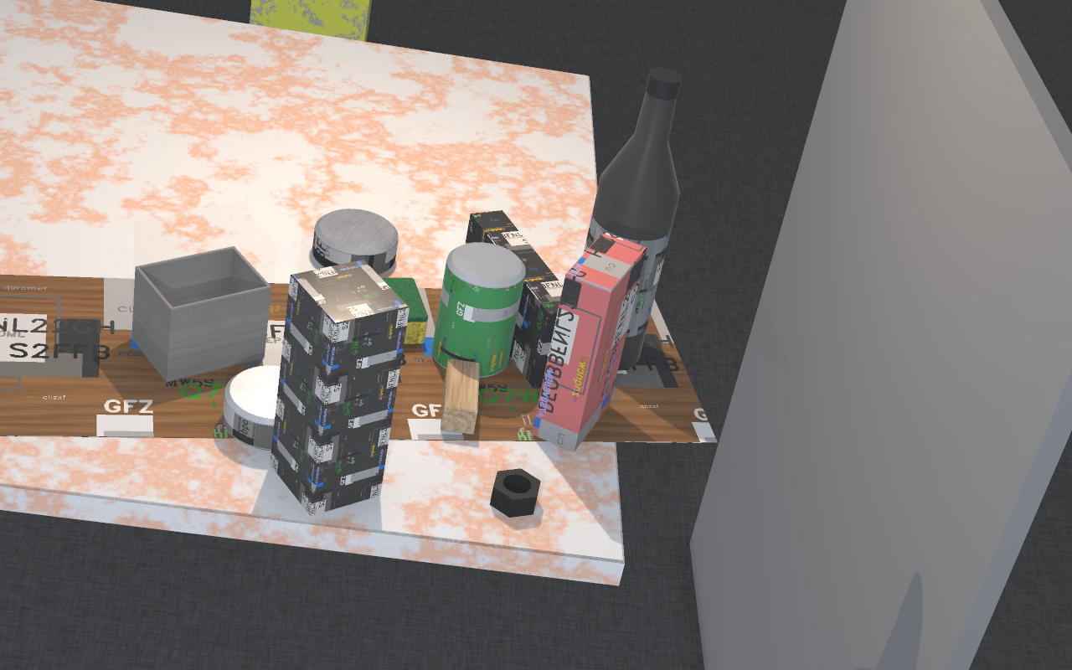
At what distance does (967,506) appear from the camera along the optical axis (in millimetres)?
1540

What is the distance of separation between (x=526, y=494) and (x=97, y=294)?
474 millimetres

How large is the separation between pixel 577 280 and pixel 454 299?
15.9cm

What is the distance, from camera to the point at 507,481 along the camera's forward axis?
4.983 feet

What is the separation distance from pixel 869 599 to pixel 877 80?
608 mm

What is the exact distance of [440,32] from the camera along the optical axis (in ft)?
13.332

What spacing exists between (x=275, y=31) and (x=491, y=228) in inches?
24.33

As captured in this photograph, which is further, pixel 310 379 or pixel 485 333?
pixel 485 333

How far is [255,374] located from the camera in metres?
1.546

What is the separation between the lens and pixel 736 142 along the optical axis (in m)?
3.856

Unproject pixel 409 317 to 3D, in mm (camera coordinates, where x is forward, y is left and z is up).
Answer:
(1665, 120, 16)

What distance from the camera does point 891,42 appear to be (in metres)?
1.975

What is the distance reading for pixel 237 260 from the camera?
1.623 meters

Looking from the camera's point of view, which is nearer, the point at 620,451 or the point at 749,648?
the point at 749,648

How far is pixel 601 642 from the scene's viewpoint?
8.173 feet

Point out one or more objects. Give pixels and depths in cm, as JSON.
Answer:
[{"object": "block", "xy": [461, 396], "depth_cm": 158.3}, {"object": "box", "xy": [588, 340], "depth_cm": 152.5}]

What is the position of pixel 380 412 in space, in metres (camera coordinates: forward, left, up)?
(1.436, 0.127, -0.063)
